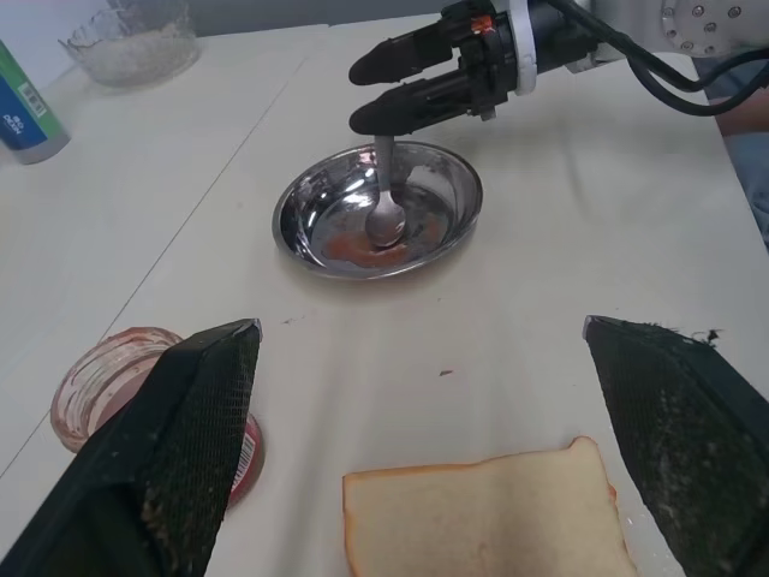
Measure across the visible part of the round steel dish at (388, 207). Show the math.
Real size ≈ 13.8 cm
Endpoints: (274, 236), (481, 184)
Apparent size = sqrt((481 - 274)^2 + (236 - 184)^2) = 213 px
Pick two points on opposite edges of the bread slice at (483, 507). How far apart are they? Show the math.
Real size ≈ 10.9 cm
Endpoints: (344, 507), (614, 507)
Apparent size = 614 - 344 = 270 px
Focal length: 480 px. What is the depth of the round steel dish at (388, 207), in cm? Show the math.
Depth = focal length * real size / apparent size = 480 * 13.8 / 213 = 31.1 cm
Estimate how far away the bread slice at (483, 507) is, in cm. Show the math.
Depth = focal length * real size / apparent size = 480 * 10.9 / 270 = 19.4 cm
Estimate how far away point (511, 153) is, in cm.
36.6
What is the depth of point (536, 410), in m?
0.227
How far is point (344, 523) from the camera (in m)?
0.201
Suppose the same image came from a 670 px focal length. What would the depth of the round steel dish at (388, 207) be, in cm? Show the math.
Depth = focal length * real size / apparent size = 670 * 13.8 / 213 = 43.4 cm
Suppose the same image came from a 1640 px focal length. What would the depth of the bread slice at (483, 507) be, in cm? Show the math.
Depth = focal length * real size / apparent size = 1640 * 10.9 / 270 = 66.2 cm
